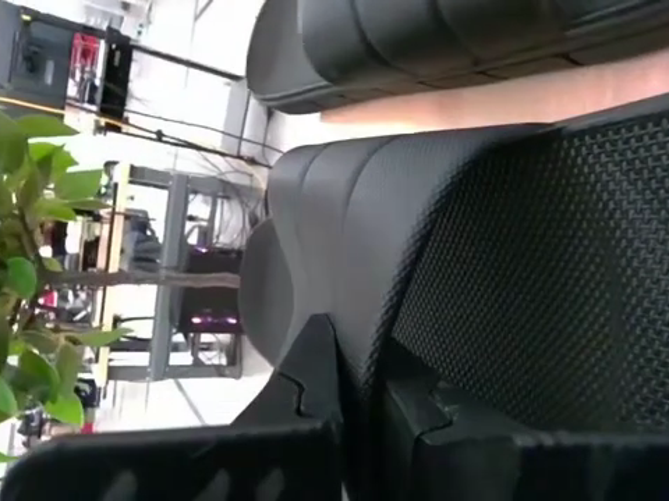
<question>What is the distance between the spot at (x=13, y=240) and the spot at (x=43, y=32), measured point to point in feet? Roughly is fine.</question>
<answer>9</answer>
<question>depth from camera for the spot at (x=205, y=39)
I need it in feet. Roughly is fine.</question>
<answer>11</answer>
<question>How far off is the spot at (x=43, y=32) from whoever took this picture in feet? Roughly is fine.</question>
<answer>7</answer>
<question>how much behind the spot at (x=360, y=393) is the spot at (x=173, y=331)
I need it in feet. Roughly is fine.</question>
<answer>8</answer>
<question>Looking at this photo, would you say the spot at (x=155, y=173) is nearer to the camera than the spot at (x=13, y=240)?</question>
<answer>No.</answer>
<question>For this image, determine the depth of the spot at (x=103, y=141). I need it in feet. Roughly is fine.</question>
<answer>8</answer>
